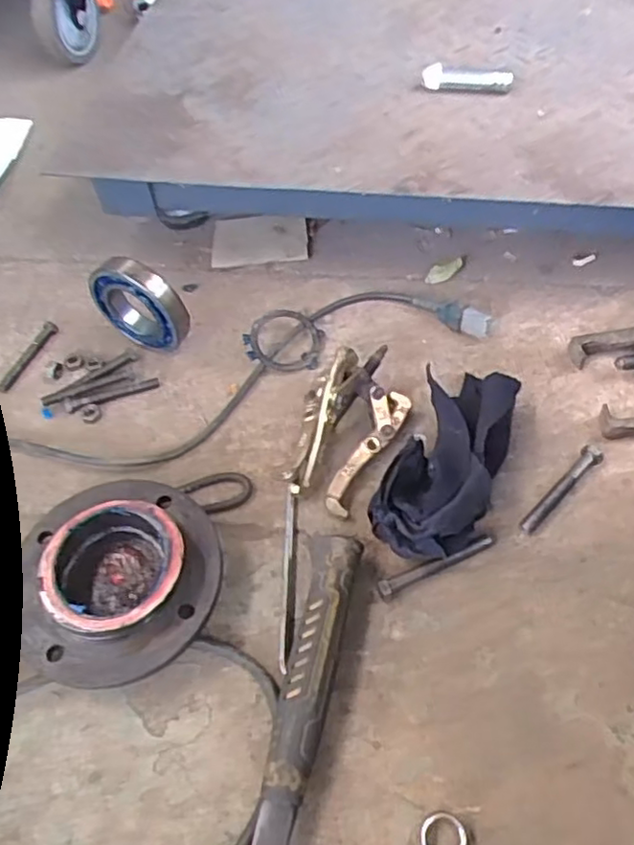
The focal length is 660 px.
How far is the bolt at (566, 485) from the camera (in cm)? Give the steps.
Edges: (599, 448), (520, 530)
Actual span ~ 9.2 cm
Span in pixels = sqrt((599 - 520)**2 + (530 - 448)**2) = 114 px
Depth = focal length * actual span / span in pixels = 660 * 9.2 / 114 = 53.3 cm
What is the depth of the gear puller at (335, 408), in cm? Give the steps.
Edges: (386, 347), (295, 498)
Actual span ~ 14.7 cm
Span in pixels = sqrt((386 - 295)**2 + (498 - 347)**2) = 176 px
Depth = focal length * actual span / span in pixels = 660 * 14.7 / 176 = 55.1 cm
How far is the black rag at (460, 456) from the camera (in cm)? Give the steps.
Edges: (495, 372), (415, 560)
Actual span ~ 16.6 cm
Span in pixels = sqrt((495 - 415)**2 + (560 - 372)**2) = 204 px
Depth = focal length * actual span / span in pixels = 660 * 16.6 / 204 = 53.7 cm
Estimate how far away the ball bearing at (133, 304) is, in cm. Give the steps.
Edges: (100, 265), (180, 344)
Actual span ~ 10.6 cm
Span in pixels = sqrt((180 - 100)**2 + (344 - 265)**2) = 112 px
Depth = focal length * actual span / span in pixels = 660 * 10.6 / 112 = 62.5 cm
